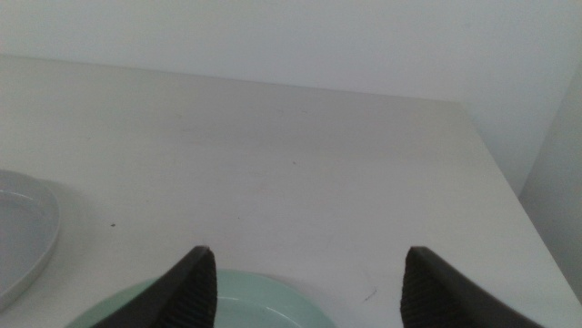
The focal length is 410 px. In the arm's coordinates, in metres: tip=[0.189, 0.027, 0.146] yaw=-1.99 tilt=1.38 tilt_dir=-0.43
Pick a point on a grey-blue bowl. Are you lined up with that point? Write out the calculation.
Grey-blue bowl: pixel (23, 227)
Where the gripper would land, going straight down: below the picture
Error right in the picture ≈ -0.216 m
Error up in the picture ≈ 0.172 m
Picture right, in the arm's axes = (cos(yaw), sin(yaw)) = (cos(-1.99), sin(-1.99)) = (-0.407, -0.913)
Picture up, in the arm's axes = (-sin(yaw), cos(yaw)) = (0.913, -0.407)
Move = error right × picture right + error up × picture up = -0.216 × (-0.407, -0.913) + 0.172 × (0.913, -0.407) = (0.245, 0.127) m
New position = tip + move = (0.189, 0.027) + (0.245, 0.127) = (0.434, 0.154) m
Distance to move = √(0.245² + 0.127²) = 0.276 m
Lined up (within 0.02 m)? 0.276 ≥ 0.02, so no
